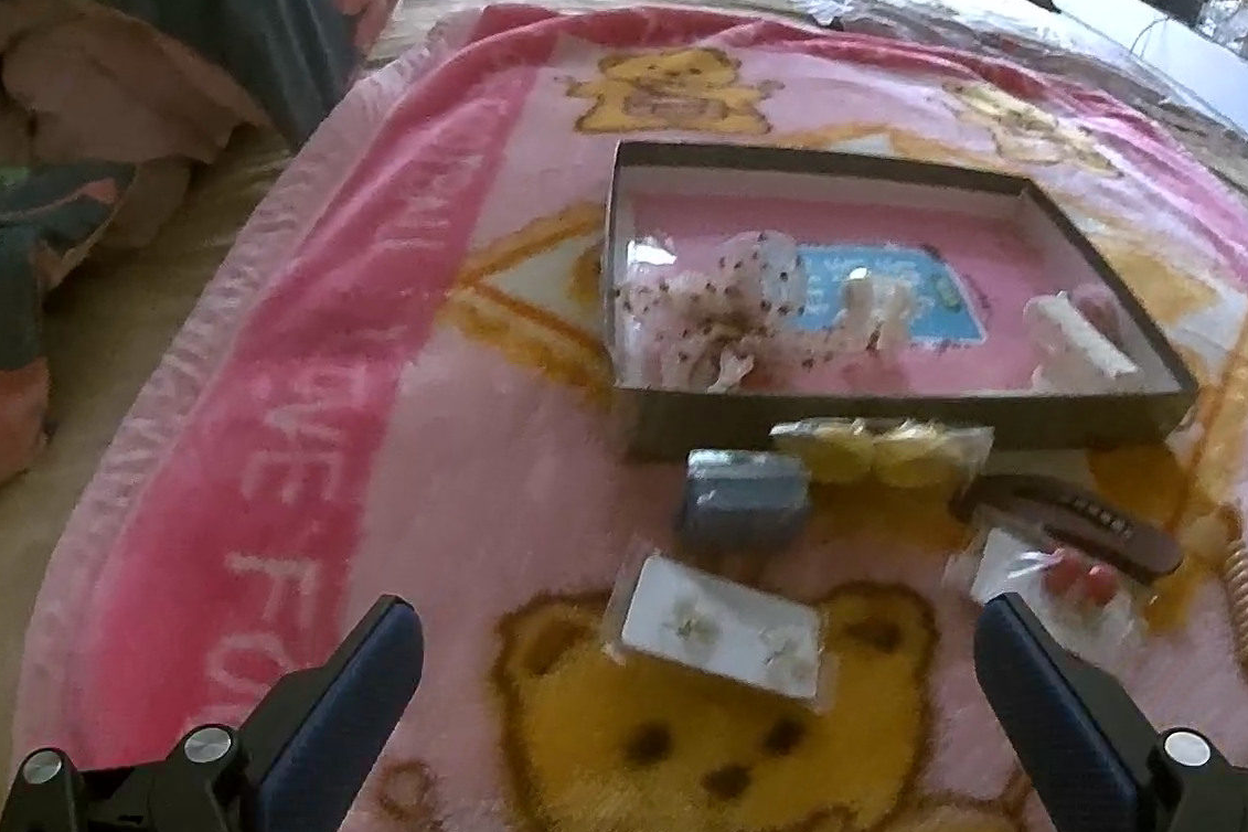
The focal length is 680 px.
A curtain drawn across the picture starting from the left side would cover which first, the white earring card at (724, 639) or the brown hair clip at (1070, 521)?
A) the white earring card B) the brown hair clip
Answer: A) the white earring card
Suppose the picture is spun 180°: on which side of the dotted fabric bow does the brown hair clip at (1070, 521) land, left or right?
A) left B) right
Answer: A) left
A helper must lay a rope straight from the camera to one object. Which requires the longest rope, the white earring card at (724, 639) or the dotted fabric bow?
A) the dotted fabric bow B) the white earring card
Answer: A) the dotted fabric bow
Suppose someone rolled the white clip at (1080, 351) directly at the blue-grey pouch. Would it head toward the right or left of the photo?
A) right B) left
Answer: B) left
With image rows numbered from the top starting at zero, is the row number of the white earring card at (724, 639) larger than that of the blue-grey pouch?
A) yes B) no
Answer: A) yes
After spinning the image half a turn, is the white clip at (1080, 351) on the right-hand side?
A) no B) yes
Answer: A) no
